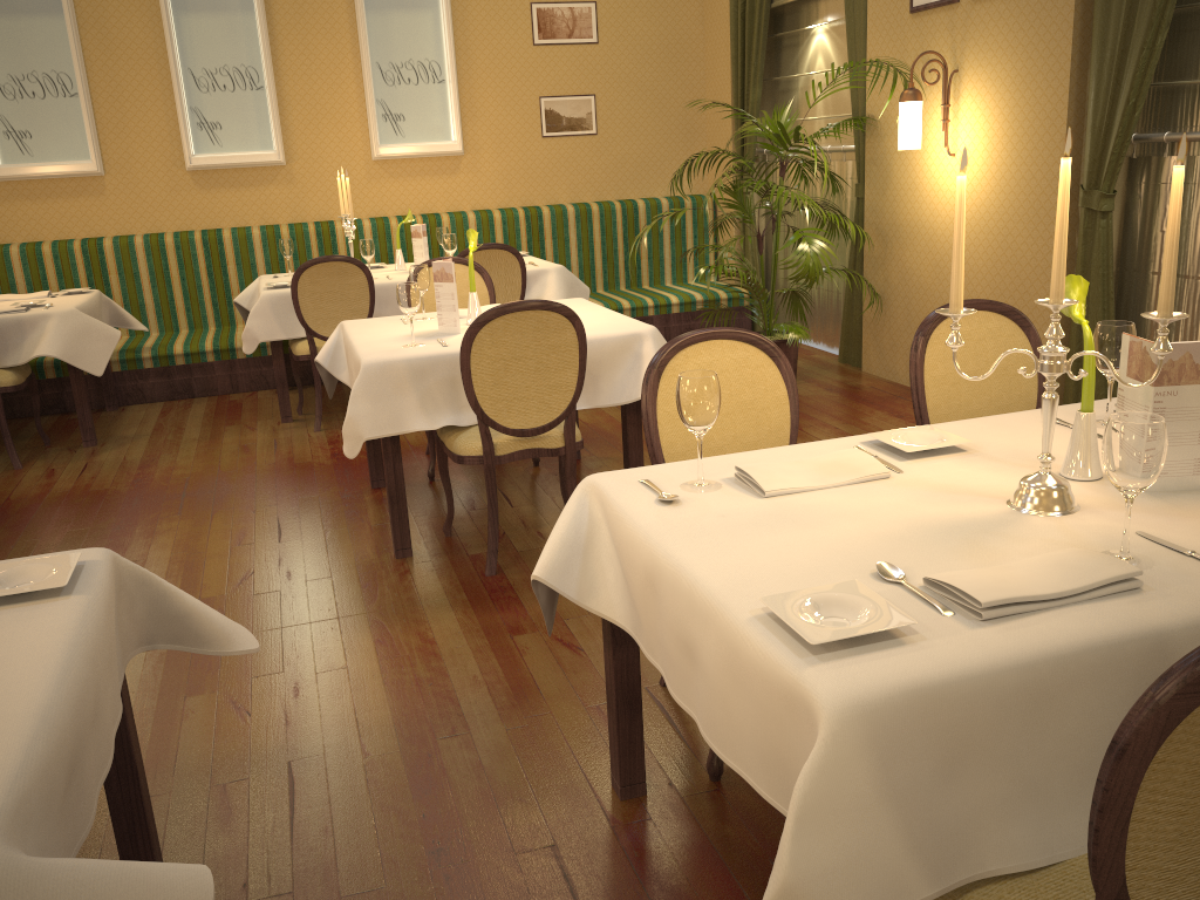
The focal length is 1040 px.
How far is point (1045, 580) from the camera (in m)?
1.510
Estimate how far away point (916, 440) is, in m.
2.220
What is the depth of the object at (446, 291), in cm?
405.0
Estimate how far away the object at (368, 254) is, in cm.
605.3
